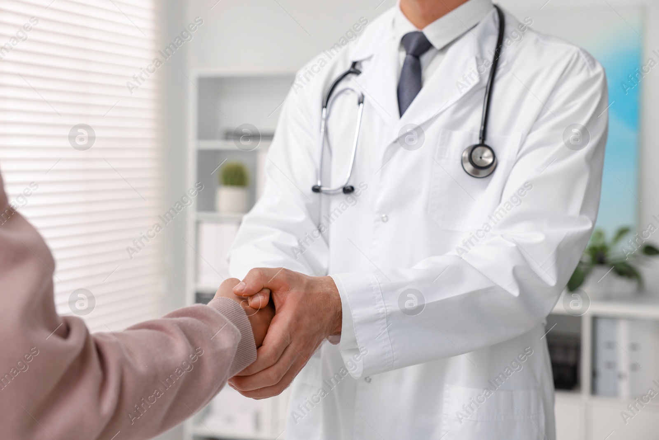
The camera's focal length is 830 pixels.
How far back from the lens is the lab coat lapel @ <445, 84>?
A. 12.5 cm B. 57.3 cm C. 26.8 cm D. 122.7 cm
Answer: D
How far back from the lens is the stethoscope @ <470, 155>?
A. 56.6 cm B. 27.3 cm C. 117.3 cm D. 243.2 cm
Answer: C
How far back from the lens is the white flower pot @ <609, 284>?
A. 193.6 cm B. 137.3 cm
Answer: A
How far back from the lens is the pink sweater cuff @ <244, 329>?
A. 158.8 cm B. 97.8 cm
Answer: B
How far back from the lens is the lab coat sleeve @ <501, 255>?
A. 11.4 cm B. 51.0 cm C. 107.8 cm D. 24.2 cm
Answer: C
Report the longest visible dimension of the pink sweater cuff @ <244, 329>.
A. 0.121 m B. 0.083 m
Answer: B
